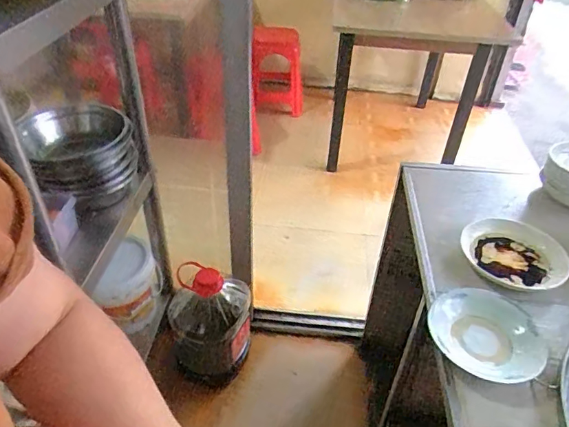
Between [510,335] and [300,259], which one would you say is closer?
[510,335]

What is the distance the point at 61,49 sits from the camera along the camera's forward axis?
107.7cm

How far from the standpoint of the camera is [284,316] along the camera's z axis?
1.518 metres

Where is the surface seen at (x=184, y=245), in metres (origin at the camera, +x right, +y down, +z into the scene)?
(-0.287, 0.092, 1.330)

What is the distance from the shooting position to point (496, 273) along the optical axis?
29.93 inches

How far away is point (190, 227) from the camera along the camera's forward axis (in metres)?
1.322

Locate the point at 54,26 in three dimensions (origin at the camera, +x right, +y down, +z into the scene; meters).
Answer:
(-0.514, -0.417, 1.040)

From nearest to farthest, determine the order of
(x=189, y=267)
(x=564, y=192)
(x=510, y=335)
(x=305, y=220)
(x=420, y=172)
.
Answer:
(x=510, y=335) < (x=564, y=192) < (x=420, y=172) < (x=189, y=267) < (x=305, y=220)

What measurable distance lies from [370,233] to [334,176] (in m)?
0.431

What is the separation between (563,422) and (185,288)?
0.904m

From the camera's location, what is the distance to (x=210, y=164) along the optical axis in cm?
127.9

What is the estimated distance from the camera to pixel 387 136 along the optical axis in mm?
2827

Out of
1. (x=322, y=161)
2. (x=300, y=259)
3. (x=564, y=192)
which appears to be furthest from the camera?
(x=322, y=161)

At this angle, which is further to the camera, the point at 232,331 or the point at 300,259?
the point at 300,259

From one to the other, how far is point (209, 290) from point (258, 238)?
696mm

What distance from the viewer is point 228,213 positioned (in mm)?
1317

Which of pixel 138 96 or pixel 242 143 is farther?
pixel 242 143

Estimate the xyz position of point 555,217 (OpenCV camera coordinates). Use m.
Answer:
(0.558, 0.008, 0.959)

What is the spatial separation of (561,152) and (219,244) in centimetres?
87.6

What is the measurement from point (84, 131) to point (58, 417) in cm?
87.1

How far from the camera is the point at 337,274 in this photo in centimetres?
170.2

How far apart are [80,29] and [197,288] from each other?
2.210ft

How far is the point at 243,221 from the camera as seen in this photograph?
1320mm
